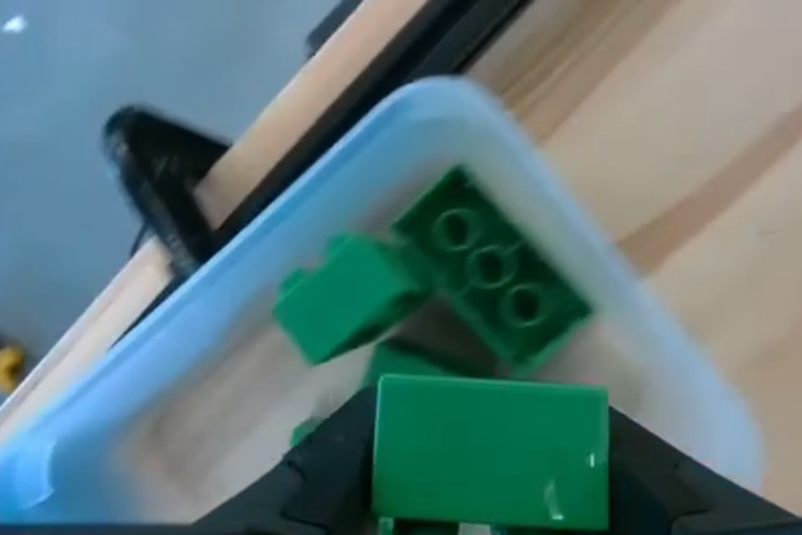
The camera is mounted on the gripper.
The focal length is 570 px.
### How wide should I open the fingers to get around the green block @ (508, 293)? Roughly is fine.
around 3 centimeters

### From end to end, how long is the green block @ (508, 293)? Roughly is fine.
around 6 centimeters

